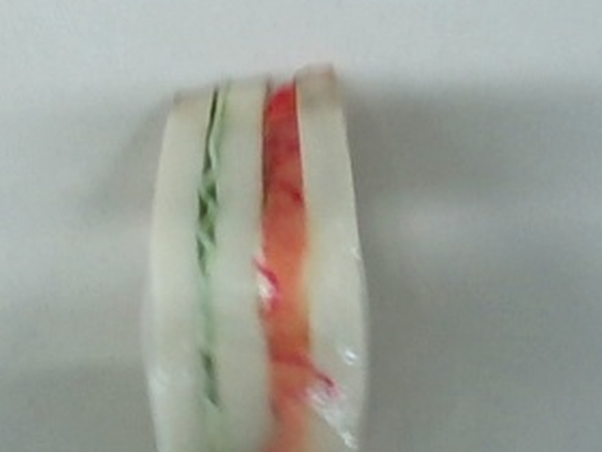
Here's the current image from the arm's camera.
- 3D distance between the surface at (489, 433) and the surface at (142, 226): 5 inches
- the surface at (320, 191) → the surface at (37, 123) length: 3 inches
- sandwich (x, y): (258, 309)
